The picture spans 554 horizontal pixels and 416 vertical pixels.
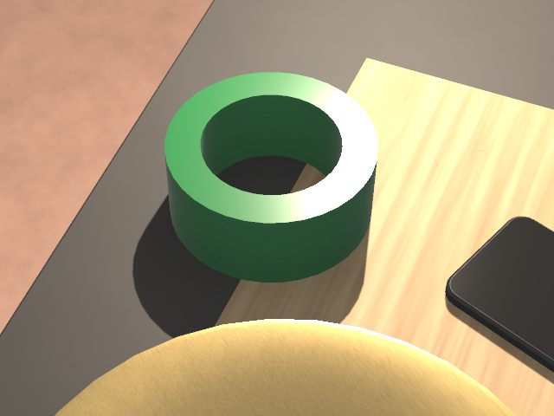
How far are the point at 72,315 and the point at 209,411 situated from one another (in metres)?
0.097

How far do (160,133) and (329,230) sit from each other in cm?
14.6

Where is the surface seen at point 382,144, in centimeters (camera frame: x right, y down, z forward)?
(6.2, -3.8, 67.6)

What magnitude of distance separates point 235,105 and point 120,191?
8.4 centimetres

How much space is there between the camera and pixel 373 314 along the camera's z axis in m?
0.592

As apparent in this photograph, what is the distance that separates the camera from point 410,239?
2.056 ft

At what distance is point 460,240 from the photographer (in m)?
0.627

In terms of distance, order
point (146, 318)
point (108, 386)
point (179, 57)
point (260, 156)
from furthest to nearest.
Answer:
point (179, 57) > point (260, 156) > point (146, 318) > point (108, 386)

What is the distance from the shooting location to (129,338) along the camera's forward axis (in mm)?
581

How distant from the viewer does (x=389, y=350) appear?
0.559 meters

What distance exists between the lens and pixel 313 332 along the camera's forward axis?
566mm

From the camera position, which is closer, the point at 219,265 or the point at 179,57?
the point at 219,265

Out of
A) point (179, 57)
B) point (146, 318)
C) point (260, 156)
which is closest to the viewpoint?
point (146, 318)

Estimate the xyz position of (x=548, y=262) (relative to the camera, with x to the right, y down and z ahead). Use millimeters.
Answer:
(144, 29, 606)

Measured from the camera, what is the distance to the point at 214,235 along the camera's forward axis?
590 mm

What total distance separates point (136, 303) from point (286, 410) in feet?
0.343

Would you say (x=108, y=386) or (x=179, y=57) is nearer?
(x=108, y=386)

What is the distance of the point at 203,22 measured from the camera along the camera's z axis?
2.466ft

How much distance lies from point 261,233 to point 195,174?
49mm

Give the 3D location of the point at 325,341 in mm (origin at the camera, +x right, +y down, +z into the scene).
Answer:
(24, 66, 563)

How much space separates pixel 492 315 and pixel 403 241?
0.229ft

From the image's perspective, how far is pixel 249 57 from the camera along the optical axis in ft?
2.390
